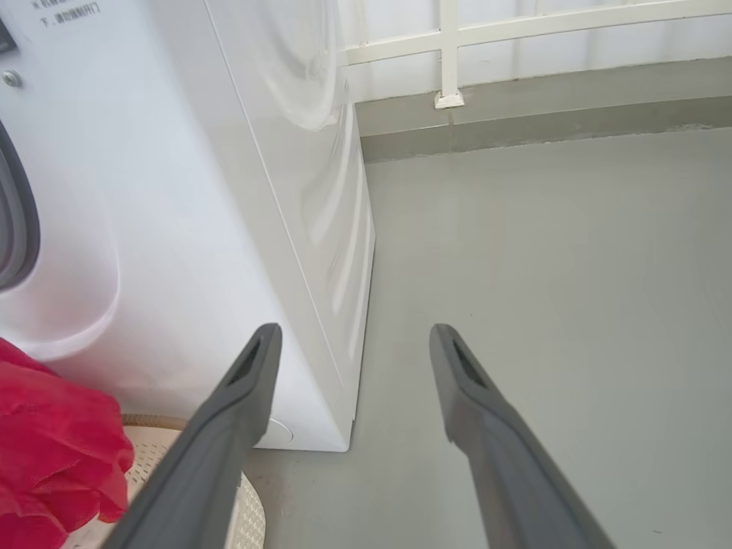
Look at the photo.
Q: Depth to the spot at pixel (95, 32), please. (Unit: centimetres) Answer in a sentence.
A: In this image, the depth of the spot at pixel (95, 32) is roughly 14.2 centimetres.
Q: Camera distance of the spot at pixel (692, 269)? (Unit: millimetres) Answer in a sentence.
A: The spot at pixel (692, 269) is at a depth of 572 millimetres.
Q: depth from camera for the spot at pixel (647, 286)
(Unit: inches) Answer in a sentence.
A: The range from the camera to the spot at pixel (647, 286) is 22.3 inches.
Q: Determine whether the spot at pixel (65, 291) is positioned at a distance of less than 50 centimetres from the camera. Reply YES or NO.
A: YES
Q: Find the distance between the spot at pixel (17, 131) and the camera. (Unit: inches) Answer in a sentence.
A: In this image, the depth of the spot at pixel (17, 131) is roughly 7.7 inches.
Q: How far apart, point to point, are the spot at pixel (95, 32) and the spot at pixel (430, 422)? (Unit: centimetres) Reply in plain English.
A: Straight-line distance, the spot at pixel (95, 32) to the spot at pixel (430, 422): 47.5 centimetres.
